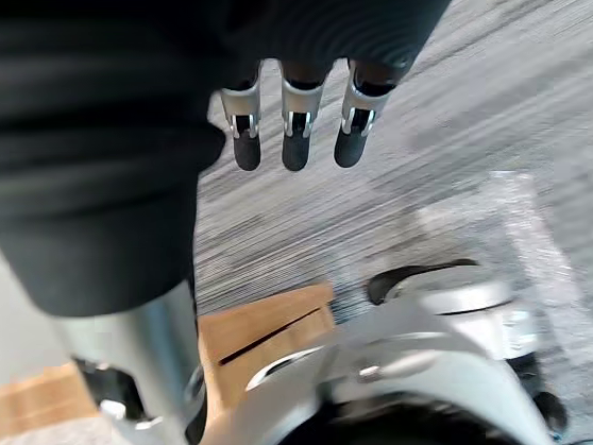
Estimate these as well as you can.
For the log: distance between the point at (x=574, y=239) and the point at (x=156, y=433) in inches? Tell me briefly.
Close to 27.1 inches.
Relative to the camera, is the point at (x=156, y=433) farther off than the point at (x=569, y=322)?
no
In terms of distance from the camera, by what margin does the point at (x=560, y=397) exceed the point at (x=392, y=71) in inches? Answer in a sentence.
That's about 17.3 inches.
Let me check the distance from the point at (x=392, y=71) to the point at (x=405, y=389). (in inches) Tell me briefly.
Just about 4.5 inches.
Estimate depth: the point at (x=203, y=416). (in inches) Tell me briefly.
3.3 inches, roughly.
